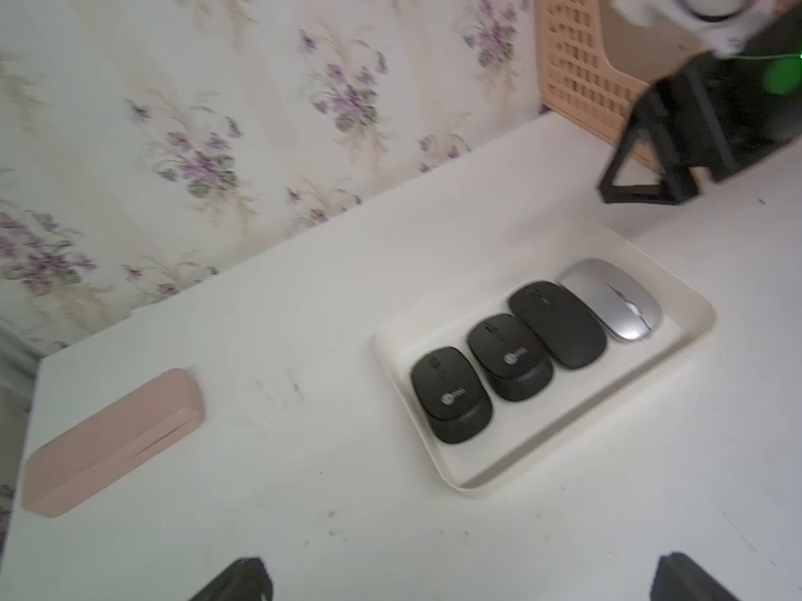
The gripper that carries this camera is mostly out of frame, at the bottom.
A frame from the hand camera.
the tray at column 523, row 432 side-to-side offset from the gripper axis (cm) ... right: 5
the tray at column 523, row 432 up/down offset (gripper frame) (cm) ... down: 14
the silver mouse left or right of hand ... right
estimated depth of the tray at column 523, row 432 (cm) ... 36
